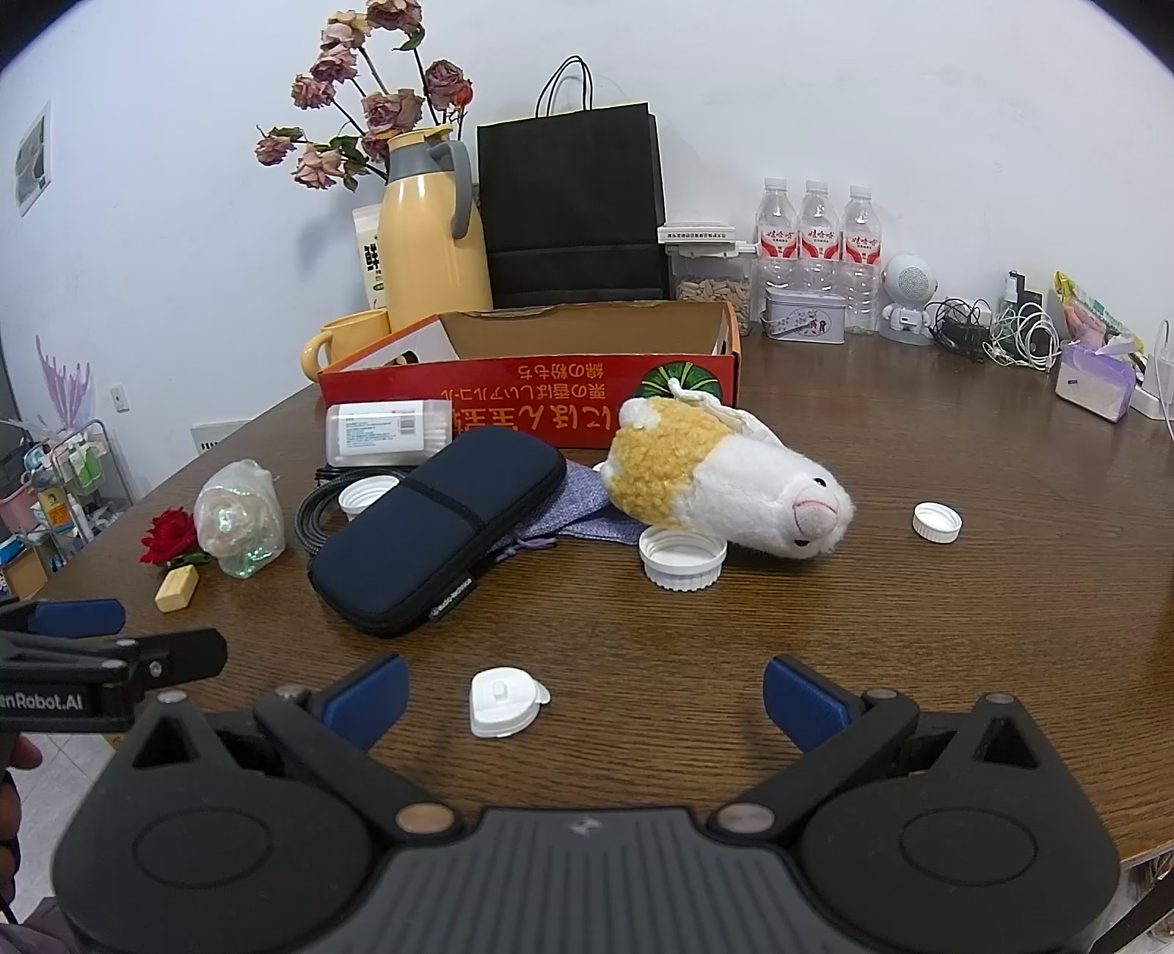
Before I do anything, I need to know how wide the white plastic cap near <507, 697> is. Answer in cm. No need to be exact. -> 3 cm
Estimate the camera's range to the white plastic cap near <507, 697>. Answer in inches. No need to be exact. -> 7 in
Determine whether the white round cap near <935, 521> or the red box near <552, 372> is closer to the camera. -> The white round cap
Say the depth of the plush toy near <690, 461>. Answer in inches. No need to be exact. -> 9 in
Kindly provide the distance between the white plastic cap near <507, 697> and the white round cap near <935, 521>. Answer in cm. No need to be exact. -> 24 cm
